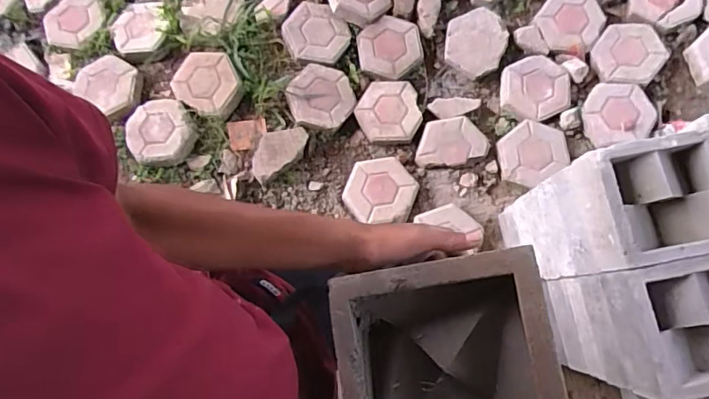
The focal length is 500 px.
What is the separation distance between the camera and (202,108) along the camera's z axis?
1.481 meters

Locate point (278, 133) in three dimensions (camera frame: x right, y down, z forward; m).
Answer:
(-0.225, -0.195, 1.496)

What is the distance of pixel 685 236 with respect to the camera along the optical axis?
0.810m

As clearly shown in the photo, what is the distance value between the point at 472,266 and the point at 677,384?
0.519m

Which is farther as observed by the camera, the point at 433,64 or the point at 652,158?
the point at 433,64

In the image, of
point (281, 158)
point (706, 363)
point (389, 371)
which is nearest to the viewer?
point (389, 371)

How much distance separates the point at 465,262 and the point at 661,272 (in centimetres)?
48.1

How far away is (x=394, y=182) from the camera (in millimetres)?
1464

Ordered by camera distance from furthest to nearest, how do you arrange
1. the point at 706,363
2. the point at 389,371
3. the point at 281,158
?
the point at 281,158 > the point at 706,363 > the point at 389,371

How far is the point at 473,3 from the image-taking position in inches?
63.49

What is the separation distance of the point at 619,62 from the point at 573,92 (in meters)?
0.165

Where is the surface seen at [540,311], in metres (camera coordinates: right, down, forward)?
(0.163, 0.098, 0.442)

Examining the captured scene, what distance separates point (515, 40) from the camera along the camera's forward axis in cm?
161.9

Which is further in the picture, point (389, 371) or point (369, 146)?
point (369, 146)

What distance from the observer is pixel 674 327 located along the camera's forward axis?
0.786 m

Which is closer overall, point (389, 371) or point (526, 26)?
point (389, 371)

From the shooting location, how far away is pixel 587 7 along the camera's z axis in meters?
1.599

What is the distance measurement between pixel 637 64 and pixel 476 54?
0.486 meters

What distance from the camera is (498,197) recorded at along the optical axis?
4.991 ft

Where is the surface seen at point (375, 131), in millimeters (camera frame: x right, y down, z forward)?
(65, -206, 1532)

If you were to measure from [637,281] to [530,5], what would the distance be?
1136 mm

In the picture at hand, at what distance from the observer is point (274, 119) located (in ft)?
5.047

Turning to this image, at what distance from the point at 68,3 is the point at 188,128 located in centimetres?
60.2
